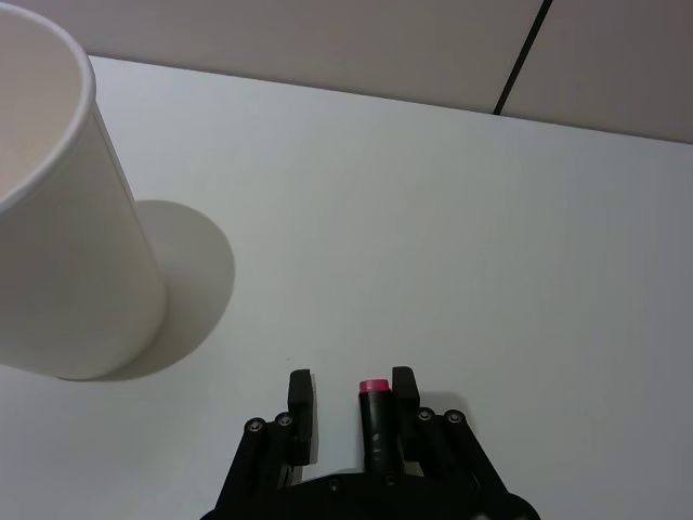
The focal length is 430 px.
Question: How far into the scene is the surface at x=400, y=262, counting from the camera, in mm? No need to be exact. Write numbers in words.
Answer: one hundred eighty-eight millimetres

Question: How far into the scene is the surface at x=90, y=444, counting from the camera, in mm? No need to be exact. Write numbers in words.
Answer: one hundred fifty-five millimetres

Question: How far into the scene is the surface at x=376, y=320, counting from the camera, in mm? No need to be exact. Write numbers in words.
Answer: one hundred seventy-eight millimetres

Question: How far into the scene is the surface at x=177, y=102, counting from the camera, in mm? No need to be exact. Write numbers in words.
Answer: two hundred twenty-three millimetres

